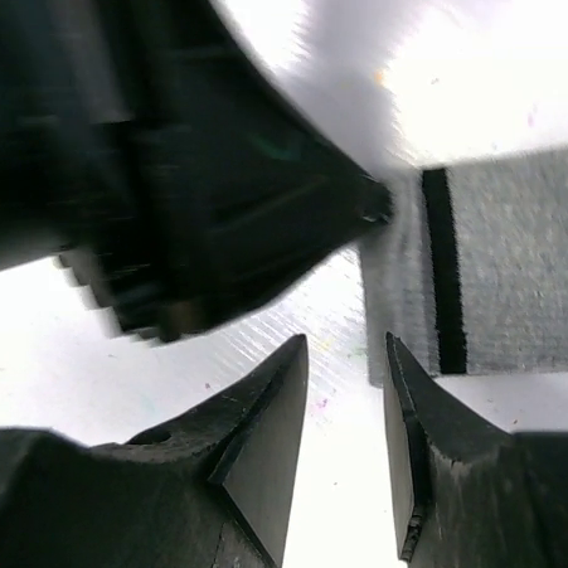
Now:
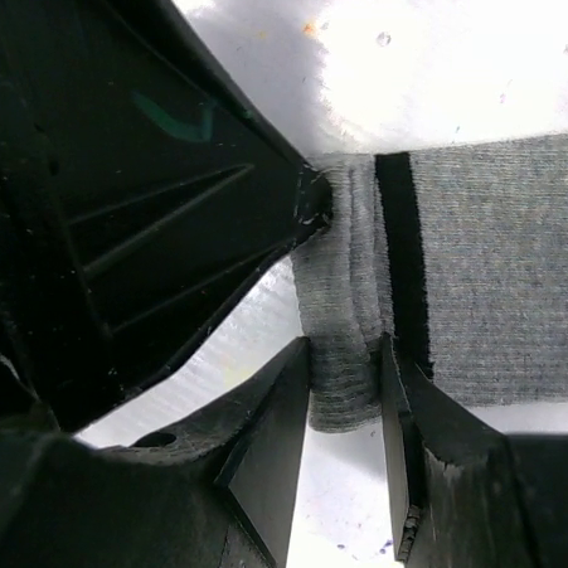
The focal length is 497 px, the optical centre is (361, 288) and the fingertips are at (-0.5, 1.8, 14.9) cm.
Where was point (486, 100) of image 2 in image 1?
[515, 122]
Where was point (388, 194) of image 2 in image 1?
[431, 199]
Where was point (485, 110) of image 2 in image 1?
[515, 129]
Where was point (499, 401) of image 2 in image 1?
[521, 367]
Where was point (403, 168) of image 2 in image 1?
[441, 179]
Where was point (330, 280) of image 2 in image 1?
[387, 262]
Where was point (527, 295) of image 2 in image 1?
[543, 278]
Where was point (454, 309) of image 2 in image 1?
[482, 289]
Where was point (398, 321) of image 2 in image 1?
[438, 298]
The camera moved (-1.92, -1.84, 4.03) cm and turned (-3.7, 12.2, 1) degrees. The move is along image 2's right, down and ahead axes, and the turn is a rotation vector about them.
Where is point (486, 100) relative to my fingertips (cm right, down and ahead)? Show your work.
Match in image 1: (515, 122)
Lens distortion: small
With the camera's turn undone = (515, 122) rotated by (3.7, -12.2, -1) degrees = (404, 91)
Shift in x = 404 - 486 = -82 px
Pixels from centre = 404 - 361 = 43 px
Depth = (focal length * move right - pixels from centre * move ahead) / shift = (497 * (-1.92) - 43 * 4.03) / (-82) = (-954.24 - 173.29) / (-82) = -1127.53 / (-82) = 13.8 cm
Right of the camera = (x - centre x) * depth / focal length = (486 - 361) * 13.8 / 497 = 3.5 cm
Down from the camera = (y - centre y) * depth / focal length = (100 - 288) * 13.8 / 497 = -5.2 cm
Offset = (right, down, depth) - fingertips = (3.5, -5.2, 13.8) - (-0.5, 1.8, 14.9) = (4.0, -7.0, -1.1) cm
Between the fingers? no
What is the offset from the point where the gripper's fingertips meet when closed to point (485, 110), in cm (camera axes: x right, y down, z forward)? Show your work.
Match in image 1: (515, 129)
Lens distortion: small
With the camera's turn undone = (515, 129) rotated by (3.7, -12.2, -1) degrees = (404, 98)
Shift in x = 404 - 485 = -81 px
Pixels from centre = 404 - 361 = 43 px
Depth = (focal length * move right - pixels from centre * move ahead) / shift = (497 * (-1.92) - 43 * 4.03) / (-81) = (-954.24 - 173.29) / (-81) = -1127.53 / (-81) = 13.9 cm
Right of the camera = (x - centre x) * depth / focal length = (485 - 361) * 13.9 / 497 = 3.5 cm
Down from the camera = (y - centre y) * depth / focal length = (110 - 288) * 13.9 / 497 = -5.0 cm
Offset = (right, down, depth) - fingertips = (3.5, -5.0, 13.9) - (-0.5, 1.8, 14.9) = (4.0, -6.8, -1.0) cm
Between the fingers? no
